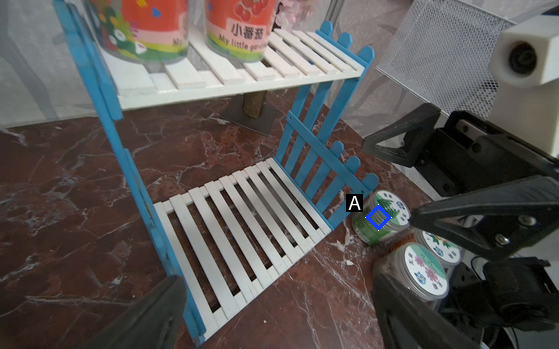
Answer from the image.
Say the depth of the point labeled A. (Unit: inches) 15.1 inches
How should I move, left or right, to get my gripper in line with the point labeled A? Right
